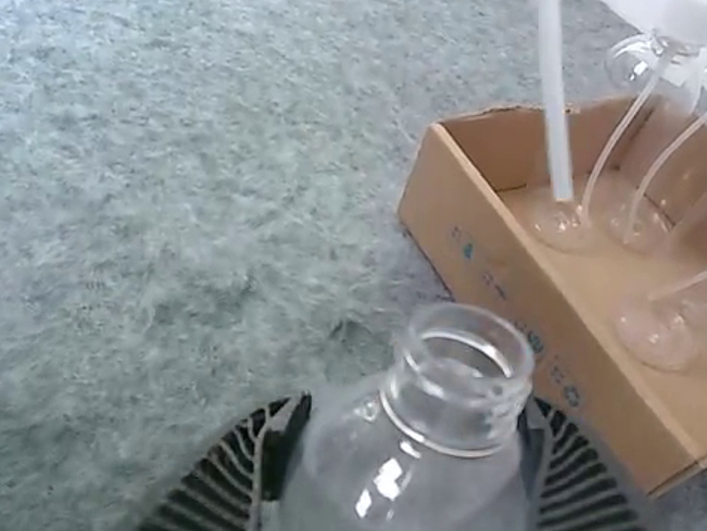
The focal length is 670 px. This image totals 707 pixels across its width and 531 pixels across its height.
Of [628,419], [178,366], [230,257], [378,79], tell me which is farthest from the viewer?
[378,79]

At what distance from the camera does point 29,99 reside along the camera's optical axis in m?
0.30

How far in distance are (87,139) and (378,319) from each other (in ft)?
0.47

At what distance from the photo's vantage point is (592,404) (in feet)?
0.71

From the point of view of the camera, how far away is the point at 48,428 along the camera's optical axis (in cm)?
21.0

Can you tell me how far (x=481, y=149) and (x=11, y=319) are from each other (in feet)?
0.63

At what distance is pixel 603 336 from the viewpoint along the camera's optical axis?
210 mm

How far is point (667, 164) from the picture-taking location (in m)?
0.34

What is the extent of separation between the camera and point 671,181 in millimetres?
338

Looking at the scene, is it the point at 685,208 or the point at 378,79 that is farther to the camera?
the point at 378,79

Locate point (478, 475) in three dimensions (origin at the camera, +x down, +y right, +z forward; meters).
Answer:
(0.034, 0.020, 0.108)

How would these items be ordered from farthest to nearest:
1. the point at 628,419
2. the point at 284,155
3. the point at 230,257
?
the point at 284,155 → the point at 230,257 → the point at 628,419

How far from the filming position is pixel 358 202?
30.5 centimetres

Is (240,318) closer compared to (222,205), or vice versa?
(240,318)

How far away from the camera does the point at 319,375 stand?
0.24 meters

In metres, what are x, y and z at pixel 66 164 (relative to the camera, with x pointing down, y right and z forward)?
(-0.040, -0.114, 0.280)

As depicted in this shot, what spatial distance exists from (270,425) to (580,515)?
0.05 meters

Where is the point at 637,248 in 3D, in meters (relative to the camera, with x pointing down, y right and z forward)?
(-0.009, 0.141, 0.325)

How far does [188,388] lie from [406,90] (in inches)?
8.51

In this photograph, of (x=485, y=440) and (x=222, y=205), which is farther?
(x=222, y=205)

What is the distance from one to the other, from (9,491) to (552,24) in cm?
41.2

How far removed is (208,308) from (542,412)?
0.16m

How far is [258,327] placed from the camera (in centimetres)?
24.9
